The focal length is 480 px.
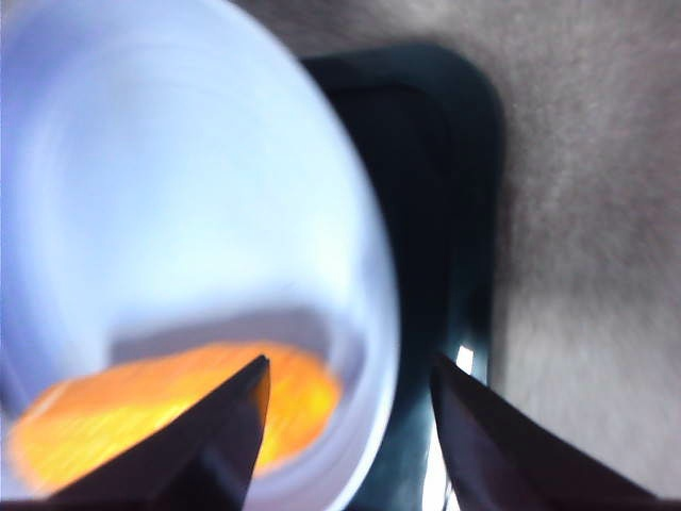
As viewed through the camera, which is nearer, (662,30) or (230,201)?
(662,30)

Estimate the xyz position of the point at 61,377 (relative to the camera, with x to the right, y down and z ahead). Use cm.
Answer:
(-12.8, 5.5, 21.4)

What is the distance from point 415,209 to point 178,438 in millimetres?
86

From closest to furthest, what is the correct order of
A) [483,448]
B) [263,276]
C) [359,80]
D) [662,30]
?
[483,448] < [662,30] < [359,80] < [263,276]

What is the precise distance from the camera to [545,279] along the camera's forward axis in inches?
5.11

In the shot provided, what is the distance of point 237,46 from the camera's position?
13.4 cm

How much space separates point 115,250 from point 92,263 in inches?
0.62

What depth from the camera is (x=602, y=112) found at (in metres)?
0.117

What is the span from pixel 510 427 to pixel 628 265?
62 mm

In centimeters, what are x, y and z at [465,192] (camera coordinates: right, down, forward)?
(3.1, -1.7, 13.0)

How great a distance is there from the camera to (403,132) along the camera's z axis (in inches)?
5.29

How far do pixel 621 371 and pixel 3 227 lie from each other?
23.7 cm

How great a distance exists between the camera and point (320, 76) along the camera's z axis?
142 millimetres

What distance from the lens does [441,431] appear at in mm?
108

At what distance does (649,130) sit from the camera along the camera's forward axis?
113mm

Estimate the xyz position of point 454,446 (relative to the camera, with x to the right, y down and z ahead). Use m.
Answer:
(0.022, 0.040, 0.099)

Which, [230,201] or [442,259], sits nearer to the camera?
[442,259]

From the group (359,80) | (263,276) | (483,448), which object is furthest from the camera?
(263,276)

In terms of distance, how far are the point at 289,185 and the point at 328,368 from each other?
5.8 cm

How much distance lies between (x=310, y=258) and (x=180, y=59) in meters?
0.075

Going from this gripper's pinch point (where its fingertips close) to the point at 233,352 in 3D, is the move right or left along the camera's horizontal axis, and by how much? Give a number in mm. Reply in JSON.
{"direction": "left", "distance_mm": 37}

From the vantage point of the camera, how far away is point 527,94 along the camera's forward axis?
0.124 meters

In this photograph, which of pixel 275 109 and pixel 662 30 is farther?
pixel 275 109

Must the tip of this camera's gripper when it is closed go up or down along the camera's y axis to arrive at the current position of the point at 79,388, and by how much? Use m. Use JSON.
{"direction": "down", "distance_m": 0.019}

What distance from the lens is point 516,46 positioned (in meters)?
0.122

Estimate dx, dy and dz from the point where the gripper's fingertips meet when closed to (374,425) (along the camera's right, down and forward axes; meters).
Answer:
(0.006, 0.019, 0.013)

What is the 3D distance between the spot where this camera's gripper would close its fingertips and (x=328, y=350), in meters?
0.031
